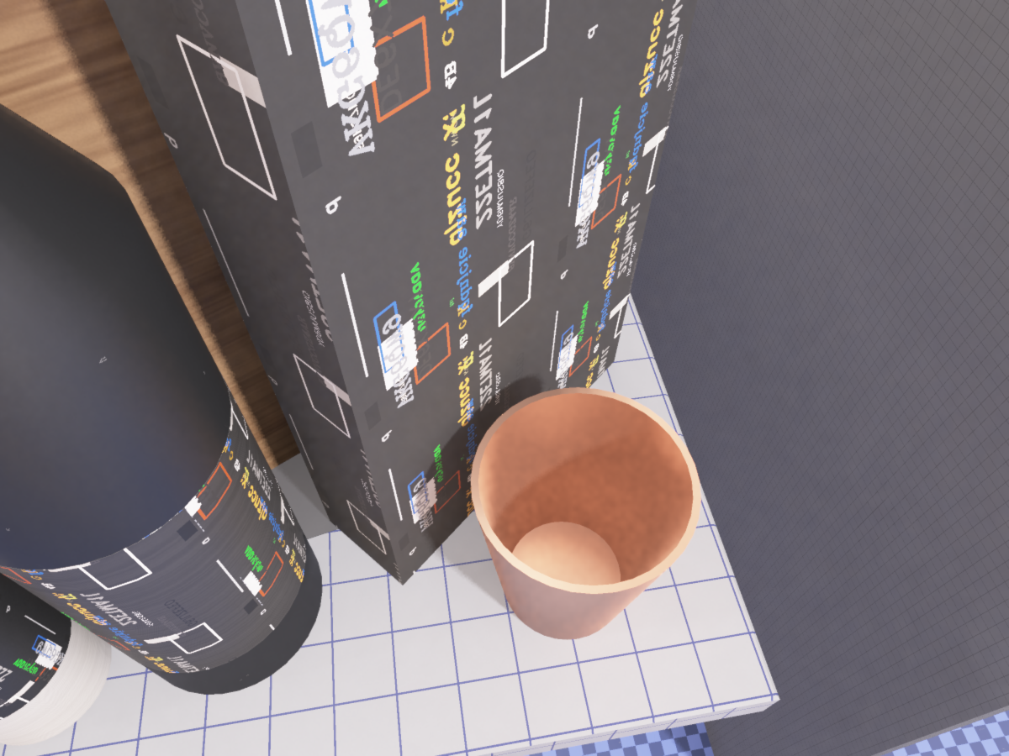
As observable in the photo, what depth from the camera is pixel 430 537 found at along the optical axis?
35.0 centimetres

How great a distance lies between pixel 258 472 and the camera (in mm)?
258

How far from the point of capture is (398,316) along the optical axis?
0.219 meters

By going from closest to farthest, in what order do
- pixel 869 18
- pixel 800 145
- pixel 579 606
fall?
pixel 579 606
pixel 869 18
pixel 800 145

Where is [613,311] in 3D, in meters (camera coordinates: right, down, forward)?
(0.059, -0.036, 0.386)

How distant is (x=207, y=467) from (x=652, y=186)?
22.8 cm

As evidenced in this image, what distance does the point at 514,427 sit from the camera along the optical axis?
0.992 ft

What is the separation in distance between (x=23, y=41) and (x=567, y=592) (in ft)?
0.773

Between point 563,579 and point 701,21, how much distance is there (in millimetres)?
631

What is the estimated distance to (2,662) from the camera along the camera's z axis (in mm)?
264

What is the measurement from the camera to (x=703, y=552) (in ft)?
1.217

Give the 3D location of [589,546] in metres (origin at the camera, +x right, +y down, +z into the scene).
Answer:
(0.044, 0.087, 0.368)

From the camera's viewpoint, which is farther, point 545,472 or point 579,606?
point 545,472

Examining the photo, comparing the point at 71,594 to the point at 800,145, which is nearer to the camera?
the point at 71,594

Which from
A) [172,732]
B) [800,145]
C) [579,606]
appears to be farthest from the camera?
[800,145]

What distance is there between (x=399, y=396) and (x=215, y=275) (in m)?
0.099

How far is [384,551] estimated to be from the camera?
1.094 feet

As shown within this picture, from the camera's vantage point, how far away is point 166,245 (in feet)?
0.858

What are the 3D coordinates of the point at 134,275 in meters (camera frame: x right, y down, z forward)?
(-0.087, -0.024, 0.168)

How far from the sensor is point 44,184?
0.494 ft

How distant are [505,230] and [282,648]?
215mm

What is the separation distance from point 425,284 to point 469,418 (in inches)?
3.89
